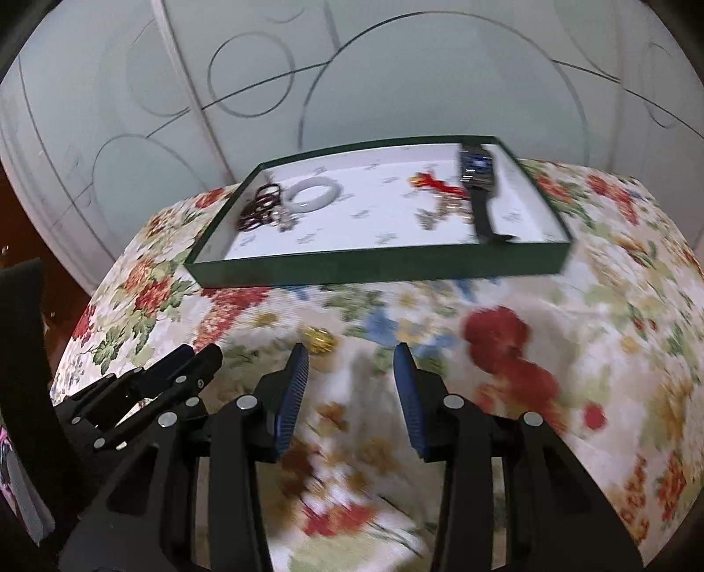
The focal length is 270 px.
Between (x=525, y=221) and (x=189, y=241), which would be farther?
(x=189, y=241)

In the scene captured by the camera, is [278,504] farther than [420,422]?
Yes

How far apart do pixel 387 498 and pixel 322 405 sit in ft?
0.222

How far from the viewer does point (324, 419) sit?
5.63 inches

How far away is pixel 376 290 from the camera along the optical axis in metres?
0.199

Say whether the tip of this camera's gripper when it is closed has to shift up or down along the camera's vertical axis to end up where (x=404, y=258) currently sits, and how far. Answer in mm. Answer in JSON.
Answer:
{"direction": "up", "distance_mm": 54}

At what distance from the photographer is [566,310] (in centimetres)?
14.9

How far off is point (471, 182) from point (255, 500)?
27.7 cm

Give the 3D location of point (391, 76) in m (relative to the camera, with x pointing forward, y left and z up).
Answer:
(0.287, -0.055, 0.283)

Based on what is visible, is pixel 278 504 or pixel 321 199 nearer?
pixel 278 504

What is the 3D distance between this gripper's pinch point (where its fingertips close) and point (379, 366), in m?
0.037

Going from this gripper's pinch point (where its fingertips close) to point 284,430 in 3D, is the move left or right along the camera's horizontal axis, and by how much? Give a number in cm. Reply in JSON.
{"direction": "left", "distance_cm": 2.2}

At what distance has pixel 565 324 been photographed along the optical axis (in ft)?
0.468

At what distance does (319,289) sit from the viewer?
21.1 cm

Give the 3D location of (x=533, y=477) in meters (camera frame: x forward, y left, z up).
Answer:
(0.043, -0.045, -0.048)

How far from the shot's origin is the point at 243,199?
309 mm

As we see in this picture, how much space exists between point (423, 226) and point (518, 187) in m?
0.125

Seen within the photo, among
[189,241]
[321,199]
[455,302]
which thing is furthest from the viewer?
[189,241]

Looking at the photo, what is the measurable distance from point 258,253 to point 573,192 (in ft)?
1.214

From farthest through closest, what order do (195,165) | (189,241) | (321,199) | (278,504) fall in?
(195,165) → (189,241) → (321,199) → (278,504)

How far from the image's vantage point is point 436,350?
15.8 cm

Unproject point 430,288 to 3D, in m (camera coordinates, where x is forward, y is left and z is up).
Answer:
(0.190, -0.057, -0.003)

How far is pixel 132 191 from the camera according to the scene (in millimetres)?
483

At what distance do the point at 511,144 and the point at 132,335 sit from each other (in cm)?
56.8

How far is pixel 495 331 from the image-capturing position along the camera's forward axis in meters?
0.156

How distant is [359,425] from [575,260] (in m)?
0.216

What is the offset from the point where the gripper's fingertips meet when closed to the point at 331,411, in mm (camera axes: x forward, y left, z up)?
(16, 13, -38)
